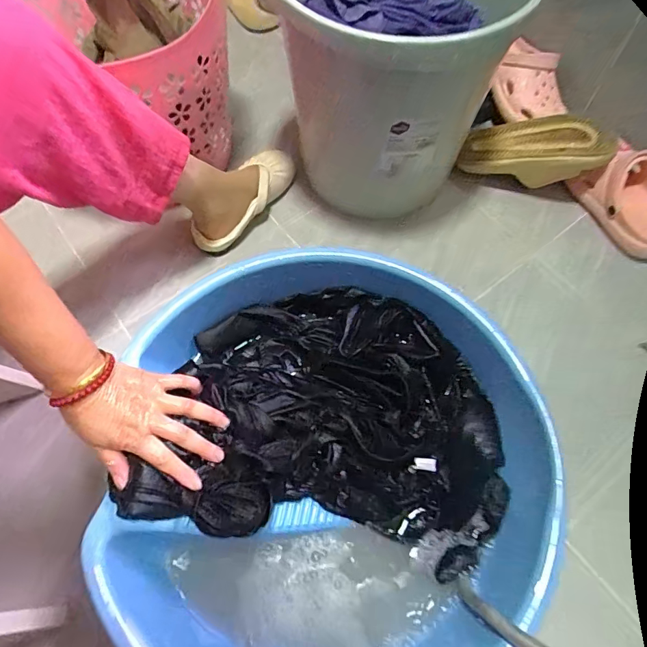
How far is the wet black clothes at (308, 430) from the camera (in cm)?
51.0
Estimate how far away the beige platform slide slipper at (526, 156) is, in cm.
80.6
